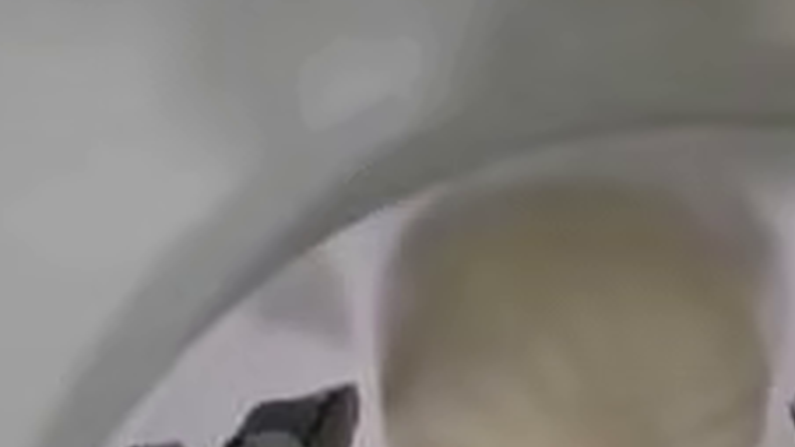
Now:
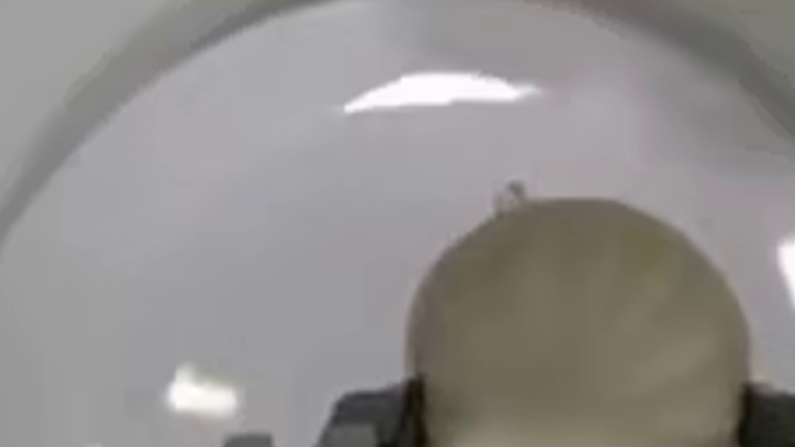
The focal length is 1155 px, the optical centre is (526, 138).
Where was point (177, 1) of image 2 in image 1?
[220, 201]
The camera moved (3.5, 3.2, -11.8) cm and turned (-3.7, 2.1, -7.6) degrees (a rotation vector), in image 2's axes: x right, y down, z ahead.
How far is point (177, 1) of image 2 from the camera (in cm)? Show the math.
Same point in image 1: (220, 201)
Lens distortion: small
Corrected for the turn = (220, 201) rotated by (3.7, -2.1, 7.6) degrees = (174, 83)
Parallax in y = 83 - 1 = 82 px
Pixels from centre = 83 - 138 = -55 px
Depth = (focal length · move down - pixels from centre · move ahead) / parallax = (1155 · 3.2 - (-55) · (-11.8)) / 82 = (3696 - 649) / 82 = 3047 / 82 = 37.2 cm
